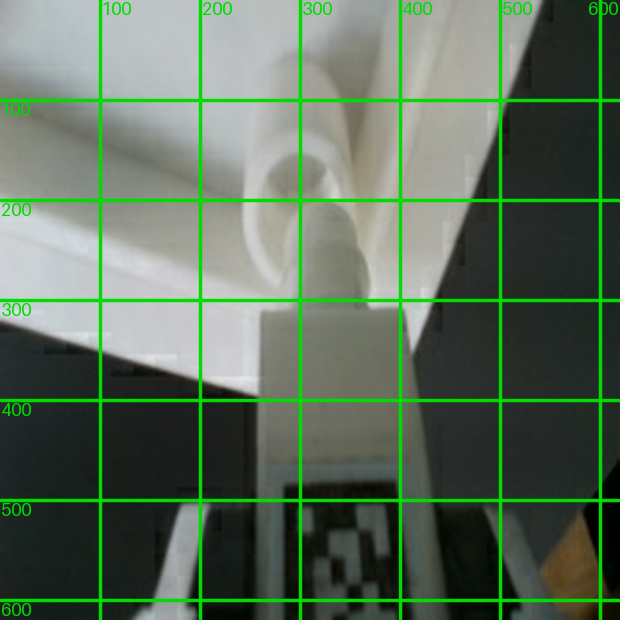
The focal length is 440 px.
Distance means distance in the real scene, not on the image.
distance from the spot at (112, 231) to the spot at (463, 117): 10.1 cm
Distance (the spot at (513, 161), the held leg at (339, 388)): 10.9 cm
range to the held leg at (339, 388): 7.5 cm
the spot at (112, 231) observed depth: 13.0 cm
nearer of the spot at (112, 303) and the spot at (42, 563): the spot at (112, 303)
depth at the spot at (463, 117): 11.6 cm
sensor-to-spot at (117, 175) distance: 14.0 cm
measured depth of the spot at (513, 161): 15.5 cm
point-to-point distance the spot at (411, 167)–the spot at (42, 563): 23.0 cm
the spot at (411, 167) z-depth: 12.1 cm
